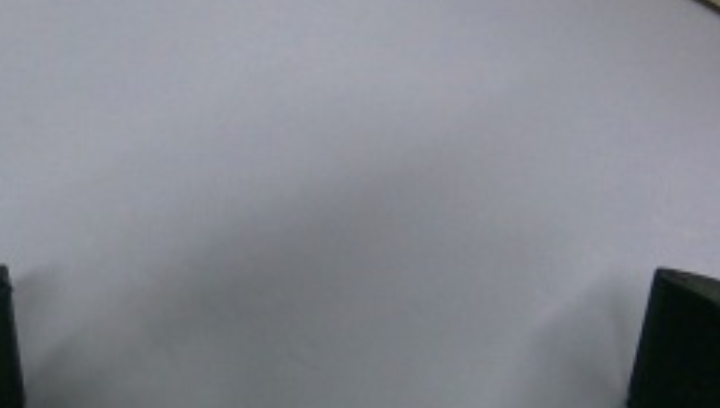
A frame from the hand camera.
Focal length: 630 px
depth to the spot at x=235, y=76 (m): 0.152
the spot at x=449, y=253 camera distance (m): 0.137
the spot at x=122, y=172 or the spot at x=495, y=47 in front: spot at x=122, y=172
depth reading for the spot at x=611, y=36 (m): 0.169
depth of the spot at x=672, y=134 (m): 0.157
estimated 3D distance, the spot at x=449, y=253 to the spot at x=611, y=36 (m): 0.075
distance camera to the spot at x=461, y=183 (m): 0.145
